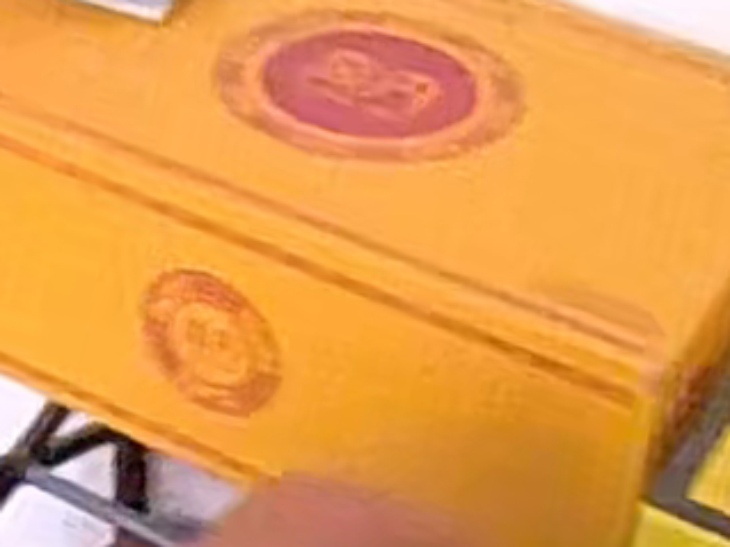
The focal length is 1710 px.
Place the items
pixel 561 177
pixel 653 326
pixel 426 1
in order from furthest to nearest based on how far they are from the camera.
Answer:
pixel 426 1, pixel 561 177, pixel 653 326

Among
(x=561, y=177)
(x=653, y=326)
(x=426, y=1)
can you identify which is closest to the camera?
(x=653, y=326)

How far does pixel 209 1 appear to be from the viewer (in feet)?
2.117

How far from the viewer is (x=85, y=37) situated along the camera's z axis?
0.618m

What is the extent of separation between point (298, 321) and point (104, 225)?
0.078 meters

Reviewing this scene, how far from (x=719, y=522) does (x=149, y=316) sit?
0.679 ft

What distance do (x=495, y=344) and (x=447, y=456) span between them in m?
0.040

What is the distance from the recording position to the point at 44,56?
1.997 ft

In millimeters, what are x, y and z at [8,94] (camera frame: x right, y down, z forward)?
(-121, -60, 594)

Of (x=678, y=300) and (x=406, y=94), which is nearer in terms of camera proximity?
(x=678, y=300)

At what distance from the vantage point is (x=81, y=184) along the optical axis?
57.8cm

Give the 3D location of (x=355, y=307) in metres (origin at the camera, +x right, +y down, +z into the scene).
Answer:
(-0.003, 0.011, 0.540)

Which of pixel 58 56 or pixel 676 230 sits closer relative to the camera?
pixel 676 230

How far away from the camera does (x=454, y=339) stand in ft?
1.718

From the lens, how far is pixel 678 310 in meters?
0.516

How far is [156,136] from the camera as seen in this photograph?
1.938 ft

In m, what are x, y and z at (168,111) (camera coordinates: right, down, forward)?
(-0.067, -0.056, 0.599)

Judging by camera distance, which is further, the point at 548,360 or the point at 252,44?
the point at 252,44

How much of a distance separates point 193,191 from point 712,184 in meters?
0.172

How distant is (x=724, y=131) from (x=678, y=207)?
4.9cm

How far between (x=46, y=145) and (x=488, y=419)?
181mm

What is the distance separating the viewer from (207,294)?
0.569 meters

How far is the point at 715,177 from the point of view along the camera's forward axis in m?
0.566
